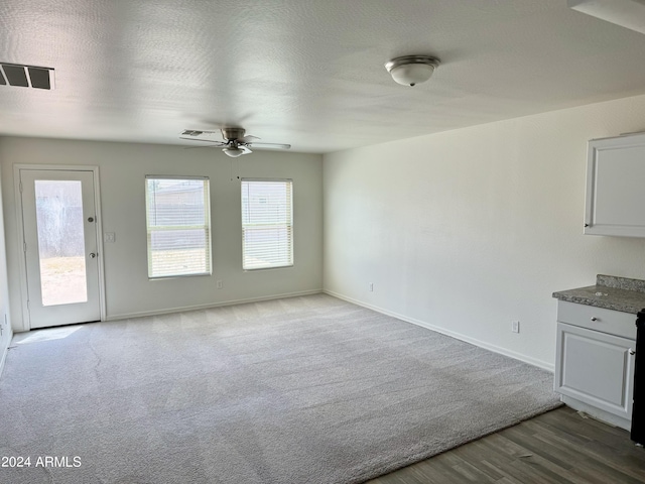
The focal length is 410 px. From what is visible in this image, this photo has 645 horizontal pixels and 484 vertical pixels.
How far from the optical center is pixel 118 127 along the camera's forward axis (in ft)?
15.1

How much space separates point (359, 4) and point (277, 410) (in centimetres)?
285

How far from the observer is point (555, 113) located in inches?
152

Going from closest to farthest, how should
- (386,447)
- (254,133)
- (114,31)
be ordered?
(114,31) < (386,447) < (254,133)

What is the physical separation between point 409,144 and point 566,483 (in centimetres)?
412

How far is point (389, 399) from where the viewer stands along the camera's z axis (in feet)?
11.3

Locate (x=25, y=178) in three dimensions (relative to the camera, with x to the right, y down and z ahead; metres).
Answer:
(-3.77, -0.80, 5.27)

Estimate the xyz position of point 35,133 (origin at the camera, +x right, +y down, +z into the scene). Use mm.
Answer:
(-3424, -1294, 4953)

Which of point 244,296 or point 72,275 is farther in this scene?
point 244,296

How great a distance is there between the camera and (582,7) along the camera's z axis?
158 centimetres

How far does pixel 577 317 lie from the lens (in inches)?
124

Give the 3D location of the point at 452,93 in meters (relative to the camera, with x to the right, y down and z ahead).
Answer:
(1.00, -1.15, 3.21)

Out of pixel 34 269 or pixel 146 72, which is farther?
pixel 34 269

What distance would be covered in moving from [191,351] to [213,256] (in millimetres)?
2153

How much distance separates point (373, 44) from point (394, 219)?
151 inches

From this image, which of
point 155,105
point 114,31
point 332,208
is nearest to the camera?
point 114,31

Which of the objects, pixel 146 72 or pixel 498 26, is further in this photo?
pixel 146 72

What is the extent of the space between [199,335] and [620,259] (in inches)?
178

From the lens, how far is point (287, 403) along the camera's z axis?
3410 mm

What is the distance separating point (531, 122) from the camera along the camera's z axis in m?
4.07

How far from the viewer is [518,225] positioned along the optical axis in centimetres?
425

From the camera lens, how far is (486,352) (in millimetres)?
4539

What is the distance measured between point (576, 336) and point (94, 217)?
18.9ft
